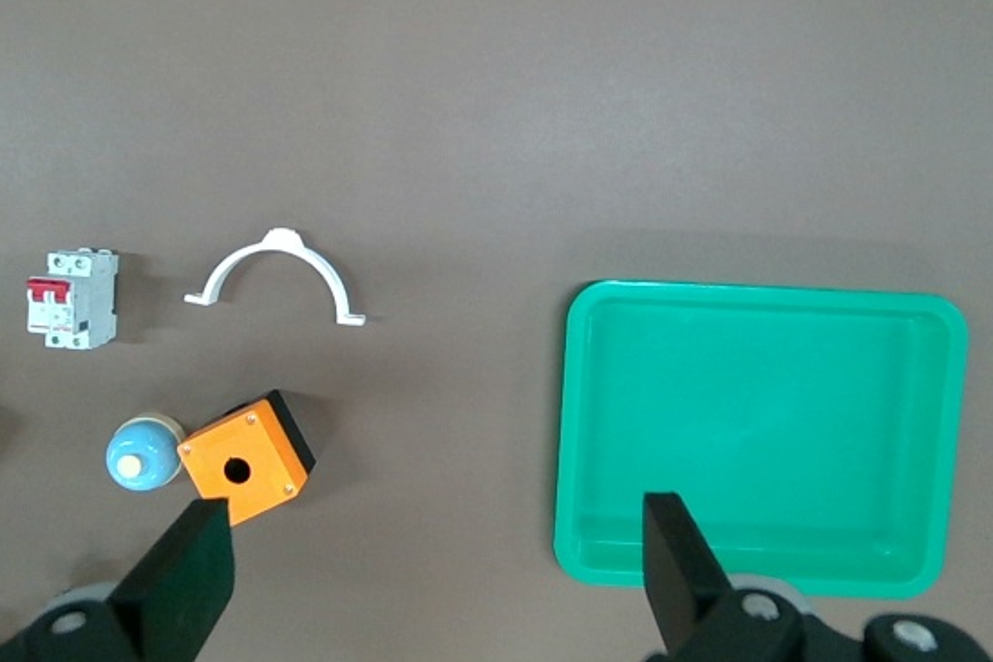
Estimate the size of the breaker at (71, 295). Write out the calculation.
True size: about 7.8 cm
Edges: (69, 347), (74, 250)
Size in pixels = sqrt((74 - 69)^2 + (347 - 250)^2) = 97 px
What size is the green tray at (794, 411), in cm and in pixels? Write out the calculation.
True size: about 32.5 cm
Edges: (562, 429), (955, 449)
Size in pixels = sqrt((955 - 562)^2 + (449 - 429)^2) = 394 px
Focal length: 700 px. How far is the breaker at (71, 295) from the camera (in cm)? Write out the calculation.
Depth = focal length * true size / size in pixels = 700 * 7.8 / 97 = 56.3 cm
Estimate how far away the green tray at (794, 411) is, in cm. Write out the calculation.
Depth = focal length * true size / size in pixels = 700 * 32.5 / 394 = 57.7 cm
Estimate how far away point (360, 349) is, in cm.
60.4
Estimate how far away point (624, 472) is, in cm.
61.0
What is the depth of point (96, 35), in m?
0.582
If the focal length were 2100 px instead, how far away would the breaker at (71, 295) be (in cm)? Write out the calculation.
Depth = focal length * true size / size in pixels = 2100 * 7.8 / 97 = 168.9 cm
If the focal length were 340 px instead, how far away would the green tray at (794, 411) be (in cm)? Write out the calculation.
Depth = focal length * true size / size in pixels = 340 * 32.5 / 394 = 28.0 cm
